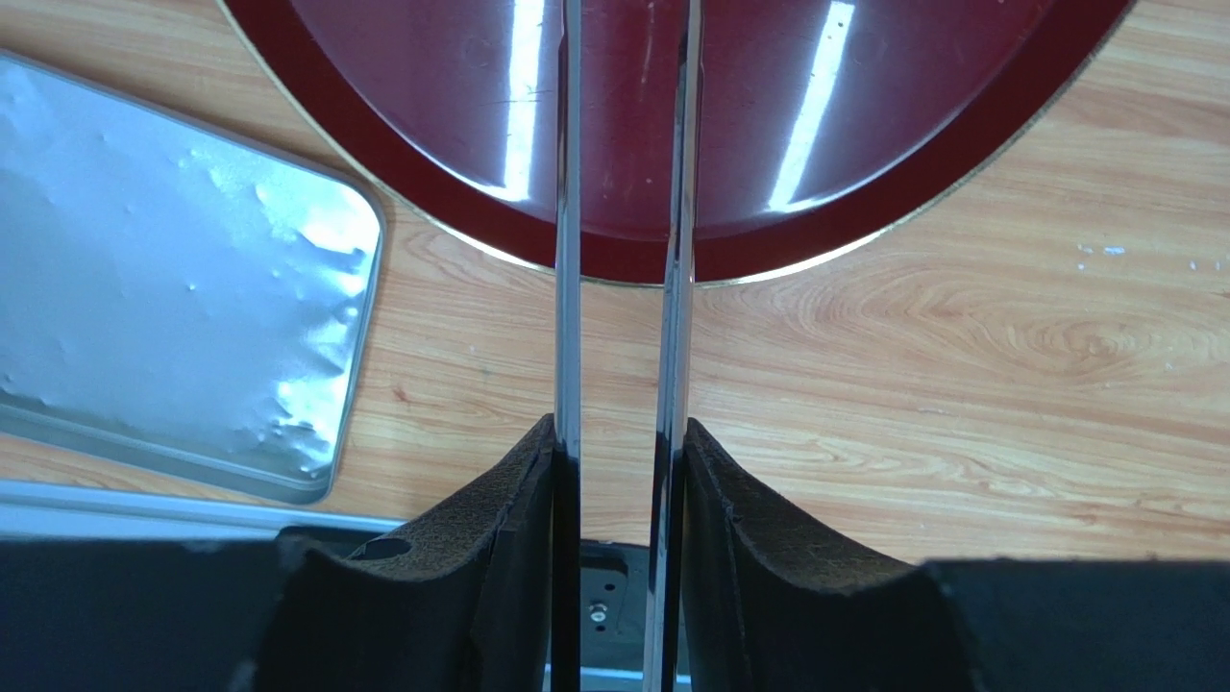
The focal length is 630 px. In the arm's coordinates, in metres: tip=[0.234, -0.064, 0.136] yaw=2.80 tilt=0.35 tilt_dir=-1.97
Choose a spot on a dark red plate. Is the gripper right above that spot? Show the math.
Dark red plate: at (896, 159)
Going straight down, the gripper lands at: (618, 255)
Gap right in the picture ≈ 0.106 m
Gap up in the picture ≈ 0.036 m
Picture right, in the arm's axes = (cos(yaw), sin(yaw)) = (cos(2.80), sin(2.80)) = (-0.942, 0.335)
Picture up, in the arm's axes = (-sin(yaw), cos(yaw)) = (-0.335, -0.942)
Move = gap right × picture right + gap up × picture up = 0.106 × (-0.942, 0.335) + 0.036 × (-0.335, -0.942) = (-0.112, 0.002) m
Goal = tip + move = (0.234, -0.064) + (-0.112, 0.002) = (0.122, -0.062) m
Length of the move = √((-0.112)² + 0.002²) = 0.112 m
Lined up (within 0.02 m)? 0.112 ≥ 0.02, so no
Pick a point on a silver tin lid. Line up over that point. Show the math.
Silver tin lid: at (159, 332)
Going straight down, the gripper lands at: (618, 255)
Gap right in the picture ≈ -0.209 m
Gap up in the picture ≈ -0.044 m
Picture right, in the arm's axes = (cos(yaw), sin(yaw)) = (cos(2.80), sin(2.80)) = (-0.942, 0.335)
Picture up, in the arm's axes = (-sin(yaw), cos(yaw)) = (-0.335, -0.942)
Move = gap right × picture right + gap up × picture up = -0.209 × (-0.942, 0.335) + (-0.044) × (-0.335, -0.942) = (0.212, -0.029) m
Goal = tip + move = (0.234, -0.064) + (0.212, -0.029) = (0.446, -0.093) m
Length of the move = √(0.212² + (-0.029)²) = 0.214 m
Lined up before moving (within 0.02 m)? 0.214 ≥ 0.02, so no
